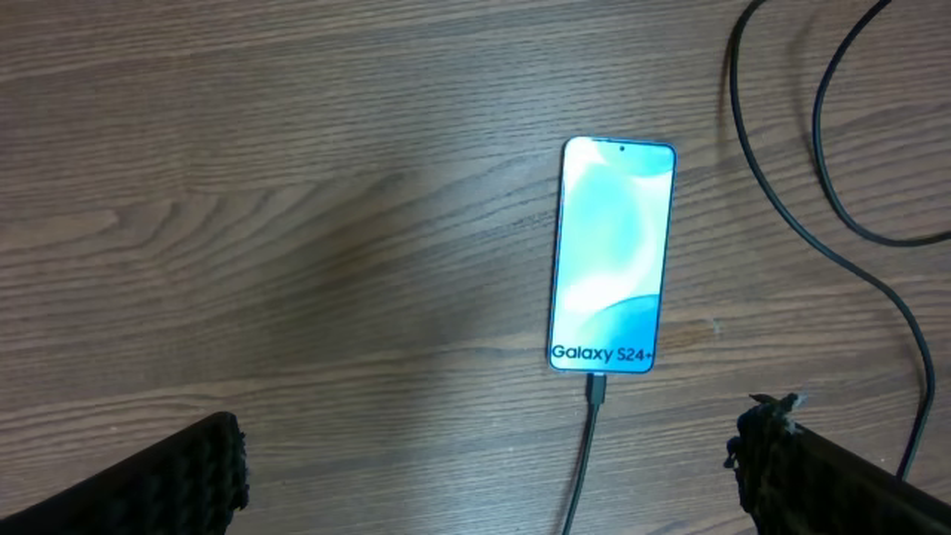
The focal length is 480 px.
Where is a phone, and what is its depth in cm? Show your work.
Pixel: (615, 202)
Edge pixels: (600, 372), (621, 140)
Size in pixels = √((621 - 600)² + (372 - 140)²) = 233 px
Real size ≈ 15.8 cm
Depth = focal length · real size / size in pixels = 480 · 15.8 / 233 = 32.5 cm
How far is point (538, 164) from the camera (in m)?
0.32
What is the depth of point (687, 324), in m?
0.34
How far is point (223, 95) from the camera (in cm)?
30.6
